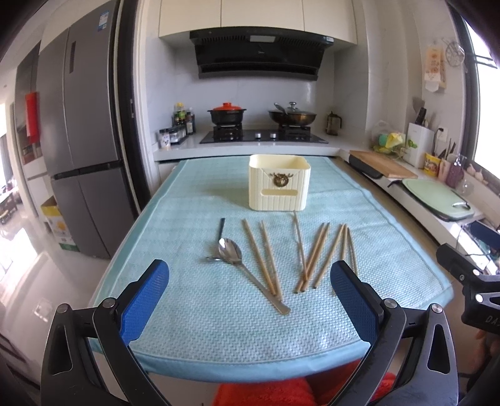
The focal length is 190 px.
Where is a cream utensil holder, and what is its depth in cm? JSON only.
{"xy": [278, 179], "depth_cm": 48.2}
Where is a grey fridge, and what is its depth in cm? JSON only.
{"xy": [89, 143], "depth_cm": 79.4}
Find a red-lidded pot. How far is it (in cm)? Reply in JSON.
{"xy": [226, 114], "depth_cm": 107.5}
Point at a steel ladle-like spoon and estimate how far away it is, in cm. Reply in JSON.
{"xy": [230, 251], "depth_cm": 37.5}
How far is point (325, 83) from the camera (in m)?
1.248
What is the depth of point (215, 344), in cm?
22.4
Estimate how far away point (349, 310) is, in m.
0.079
